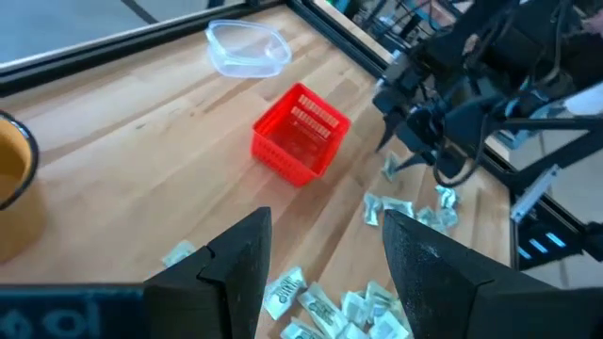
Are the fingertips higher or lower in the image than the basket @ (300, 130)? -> lower
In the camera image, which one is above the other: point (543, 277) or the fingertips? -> the fingertips
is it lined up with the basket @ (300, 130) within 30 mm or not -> no
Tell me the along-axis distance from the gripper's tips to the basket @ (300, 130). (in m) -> 0.409
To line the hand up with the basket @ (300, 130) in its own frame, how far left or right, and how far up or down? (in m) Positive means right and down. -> -0.018, 0.053
